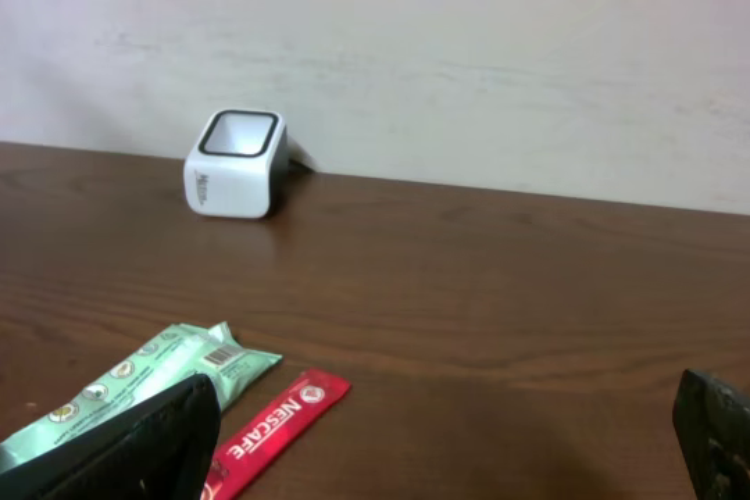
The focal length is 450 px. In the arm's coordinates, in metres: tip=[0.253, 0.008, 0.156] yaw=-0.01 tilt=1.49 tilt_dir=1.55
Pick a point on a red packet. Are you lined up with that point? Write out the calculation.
Red packet: at (243, 456)
Spot straight below the gripper: below the picture
Offset right in the picture ~ -0.099 m
Offset up in the picture ~ 0.093 m
Picture right, in the arm's axes = (cos(yaw), sin(yaw)) = (cos(-0.01), sin(-0.01)) = (1.000, -0.010)
Picture up, in the arm's axes = (-sin(yaw), cos(yaw)) = (0.010, 1.000)
Move = offset right * picture right + offset up * picture up = -0.099 * (1.000, -0.010) + 0.093 * (0.010, 1.000) = (-0.098, 0.094) m
Goal = tip + move = (0.253, 0.008) + (-0.098, 0.094) = (0.155, 0.102) m
Distance to move = sqrt((-0.098)**2 + 0.094**2) = 0.136 m
Lined up (within 0.02 m)? 0.136 >= 0.02, so no
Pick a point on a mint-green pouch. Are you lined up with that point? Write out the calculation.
Mint-green pouch: at (190, 349)
Spot straight below the gripper: below the picture
Offset right in the picture ~ -0.154 m
Offset up in the picture ~ 0.156 m
Picture right, in the arm's axes = (cos(yaw), sin(yaw)) = (cos(-0.01), sin(-0.01)) = (1.000, -0.010)
Picture up, in the arm's axes = (-sin(yaw), cos(yaw)) = (0.010, 1.000)
Move = offset right * picture right + offset up * picture up = -0.154 * (1.000, -0.010) + 0.156 * (0.010, 1.000) = (-0.152, 0.158) m
Goal = tip + move = (0.253, 0.008) + (-0.152, 0.158) = (0.101, 0.166) m
Distance to move = sqrt((-0.152)**2 + 0.158**2) = 0.219 m
Lined up (within 0.02 m)? 0.219 >= 0.02, so no
